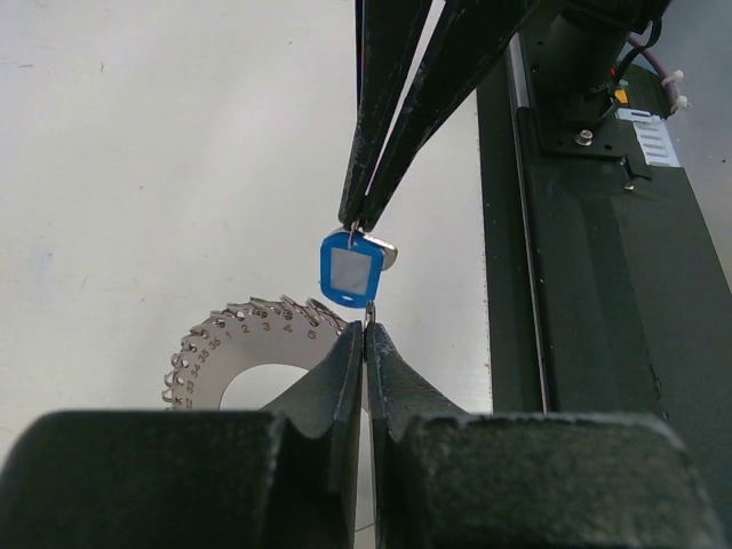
How much distance separates the camera from the surface at (57, 278)? Report lengths in cm.

About 29.2cm.

Estimate the distance that separates the surface at (660, 209) and the surface at (358, 160). Report lengths in cm.

roughly 31.3cm

Quick sanity check: the surface at (358, 160) more than 6.1cm out from the camera? Yes or no?

Yes.

depth from camera for the surface at (143, 141)
Report lengths in cm.

It's 36.0cm away.

Compare the depth of the surface at (360, 239) and the surface at (204, 264); which is closer to the camera?

It looks like the surface at (360, 239) is nearer.

